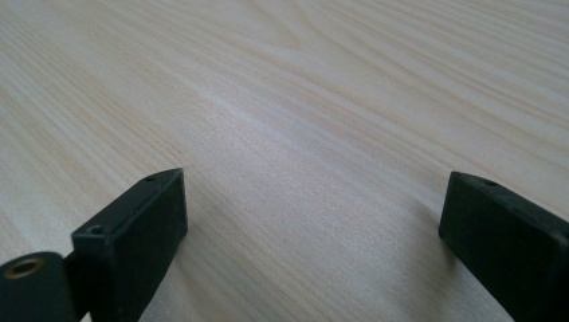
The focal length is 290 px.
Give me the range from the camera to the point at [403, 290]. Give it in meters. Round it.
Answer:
0.09 meters.
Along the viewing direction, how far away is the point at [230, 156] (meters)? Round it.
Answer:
0.11 meters.
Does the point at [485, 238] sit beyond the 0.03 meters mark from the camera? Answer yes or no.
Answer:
Yes.
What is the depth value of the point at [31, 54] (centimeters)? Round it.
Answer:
14 centimeters.
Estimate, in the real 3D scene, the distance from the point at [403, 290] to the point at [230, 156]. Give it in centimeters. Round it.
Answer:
8 centimeters.
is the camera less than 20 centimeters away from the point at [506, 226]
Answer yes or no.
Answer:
Yes.
